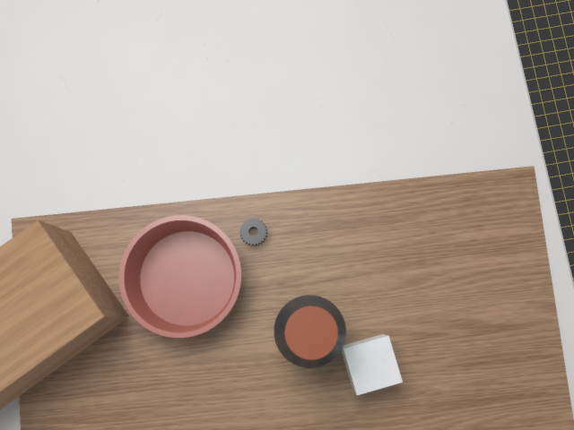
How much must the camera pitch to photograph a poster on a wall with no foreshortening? 82 degrees
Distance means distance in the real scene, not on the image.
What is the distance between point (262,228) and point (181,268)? 2.5 inches
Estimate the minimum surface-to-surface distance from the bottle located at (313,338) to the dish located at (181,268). 1.2 inches
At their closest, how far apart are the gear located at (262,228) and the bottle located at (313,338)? 1.8 inches
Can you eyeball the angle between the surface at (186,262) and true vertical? 90 degrees
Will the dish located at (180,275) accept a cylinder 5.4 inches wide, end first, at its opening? no
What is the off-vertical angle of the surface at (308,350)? 90 degrees
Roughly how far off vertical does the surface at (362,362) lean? 90 degrees
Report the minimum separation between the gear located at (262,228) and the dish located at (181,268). 0.4 inches
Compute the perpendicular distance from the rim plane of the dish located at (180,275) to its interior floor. 1.2 inches
